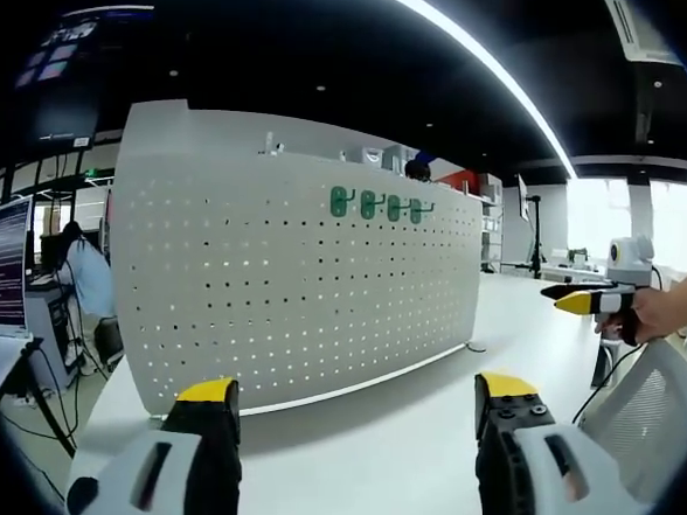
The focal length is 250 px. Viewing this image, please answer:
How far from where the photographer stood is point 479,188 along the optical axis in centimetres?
415.7

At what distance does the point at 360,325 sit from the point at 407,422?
175 millimetres

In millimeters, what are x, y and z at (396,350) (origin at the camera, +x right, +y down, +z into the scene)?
(99, 175, 433)

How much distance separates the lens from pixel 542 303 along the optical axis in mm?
889

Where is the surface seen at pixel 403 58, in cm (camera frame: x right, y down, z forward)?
(57.6, -202.4, 184.9)

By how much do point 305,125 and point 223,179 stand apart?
3018 mm

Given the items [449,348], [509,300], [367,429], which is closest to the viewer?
[367,429]

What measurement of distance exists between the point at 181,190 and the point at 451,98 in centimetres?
322.9

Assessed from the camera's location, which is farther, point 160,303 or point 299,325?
point 299,325

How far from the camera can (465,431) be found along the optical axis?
258 millimetres

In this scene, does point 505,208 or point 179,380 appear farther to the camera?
point 505,208

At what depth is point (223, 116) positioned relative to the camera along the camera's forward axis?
7.573 feet

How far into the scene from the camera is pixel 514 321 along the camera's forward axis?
69.0 cm

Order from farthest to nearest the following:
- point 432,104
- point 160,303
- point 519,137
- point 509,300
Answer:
point 519,137, point 432,104, point 509,300, point 160,303

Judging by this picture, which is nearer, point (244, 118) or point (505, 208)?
point (244, 118)

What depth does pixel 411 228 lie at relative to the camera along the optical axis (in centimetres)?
42.4

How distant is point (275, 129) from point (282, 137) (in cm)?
14.2

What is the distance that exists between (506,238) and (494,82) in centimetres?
347.7

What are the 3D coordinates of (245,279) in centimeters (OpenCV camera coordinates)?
(-12.5, 2.8, 29.9)

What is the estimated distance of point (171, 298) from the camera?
0.25 m

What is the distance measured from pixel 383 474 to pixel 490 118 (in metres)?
3.87

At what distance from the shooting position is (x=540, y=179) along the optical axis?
12.774ft

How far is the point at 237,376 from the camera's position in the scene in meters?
0.30
